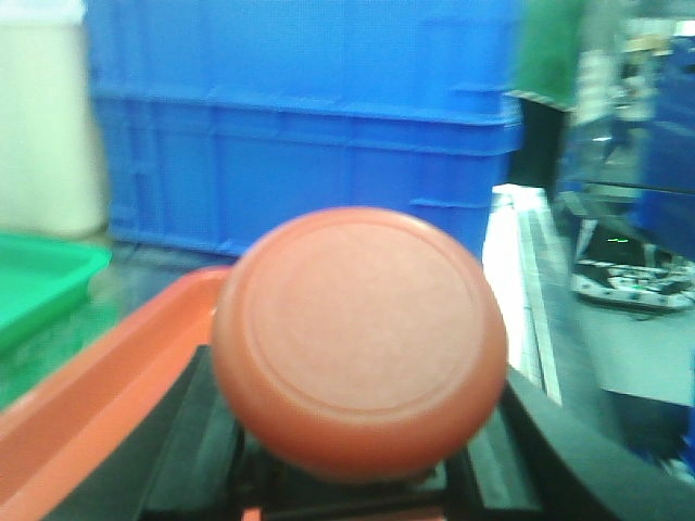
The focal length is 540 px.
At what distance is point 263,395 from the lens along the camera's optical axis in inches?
2.74

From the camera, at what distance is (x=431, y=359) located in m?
0.07

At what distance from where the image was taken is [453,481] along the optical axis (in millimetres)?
85

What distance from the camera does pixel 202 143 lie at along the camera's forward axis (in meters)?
0.53

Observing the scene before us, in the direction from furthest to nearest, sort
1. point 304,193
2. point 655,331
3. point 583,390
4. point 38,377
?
point 655,331
point 304,193
point 38,377
point 583,390

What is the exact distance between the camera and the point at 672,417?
78.9cm

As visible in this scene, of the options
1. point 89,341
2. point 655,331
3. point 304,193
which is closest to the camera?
point 89,341

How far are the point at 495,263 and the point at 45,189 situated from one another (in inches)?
18.91

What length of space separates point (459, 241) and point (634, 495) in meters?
0.44

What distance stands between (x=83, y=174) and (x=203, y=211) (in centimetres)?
14.2

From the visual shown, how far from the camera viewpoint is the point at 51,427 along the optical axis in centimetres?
30.0

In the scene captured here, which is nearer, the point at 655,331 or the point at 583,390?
the point at 583,390

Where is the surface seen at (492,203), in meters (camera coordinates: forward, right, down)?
(0.483, 0.130, -0.037)

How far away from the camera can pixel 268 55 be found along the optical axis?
0.49m

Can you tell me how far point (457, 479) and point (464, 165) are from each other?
0.41 m

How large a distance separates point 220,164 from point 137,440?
476mm

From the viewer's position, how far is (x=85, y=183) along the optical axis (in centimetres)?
58.6

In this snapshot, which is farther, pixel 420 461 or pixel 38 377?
pixel 38 377

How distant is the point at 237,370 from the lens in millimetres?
72

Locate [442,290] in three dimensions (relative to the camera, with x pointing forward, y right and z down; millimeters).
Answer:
(81, 14, 7)

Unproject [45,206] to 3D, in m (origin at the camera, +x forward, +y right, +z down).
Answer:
(0.580, -0.322, -0.040)
